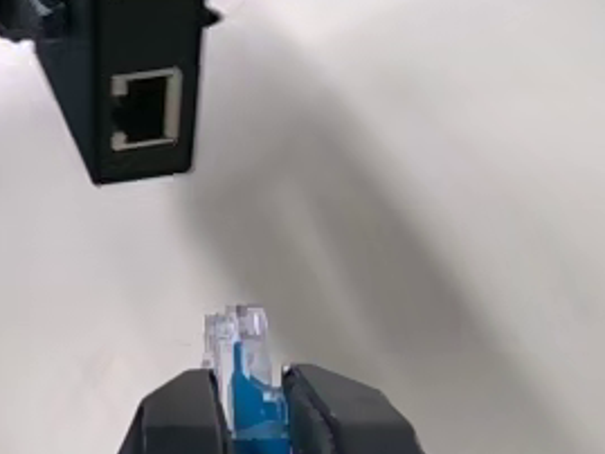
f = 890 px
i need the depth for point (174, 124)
14.3 centimetres
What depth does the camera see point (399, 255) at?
24.3 centimetres
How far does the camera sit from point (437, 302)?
22.8 centimetres
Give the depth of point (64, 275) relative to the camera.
27.6 centimetres
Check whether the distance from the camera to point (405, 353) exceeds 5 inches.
yes
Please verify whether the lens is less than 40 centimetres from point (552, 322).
yes
